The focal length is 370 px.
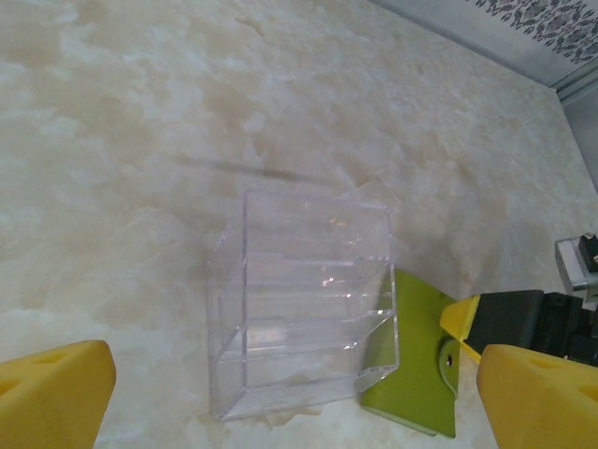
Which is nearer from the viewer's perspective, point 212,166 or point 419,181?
point 212,166

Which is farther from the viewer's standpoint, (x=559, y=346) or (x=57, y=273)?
(x=559, y=346)

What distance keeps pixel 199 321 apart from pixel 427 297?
0.589 feet

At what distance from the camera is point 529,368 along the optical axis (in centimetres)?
7.5

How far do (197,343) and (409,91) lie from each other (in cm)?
35.8

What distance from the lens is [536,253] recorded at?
433 mm

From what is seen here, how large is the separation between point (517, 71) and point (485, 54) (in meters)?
0.094

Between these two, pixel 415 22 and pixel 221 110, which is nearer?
pixel 221 110

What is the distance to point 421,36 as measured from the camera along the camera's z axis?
0.480 metres

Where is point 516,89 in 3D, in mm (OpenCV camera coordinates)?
(352, -217, 572)

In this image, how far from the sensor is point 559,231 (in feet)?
1.575

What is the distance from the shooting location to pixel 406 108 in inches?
15.98

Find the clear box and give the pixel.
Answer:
(304, 299)

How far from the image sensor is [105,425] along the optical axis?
0.597ft

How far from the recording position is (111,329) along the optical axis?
7.79 inches

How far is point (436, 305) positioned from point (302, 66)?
24.5 cm

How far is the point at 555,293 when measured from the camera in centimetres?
23.3

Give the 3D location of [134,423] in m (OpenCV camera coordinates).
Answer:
(-0.082, 0.101, 0.188)
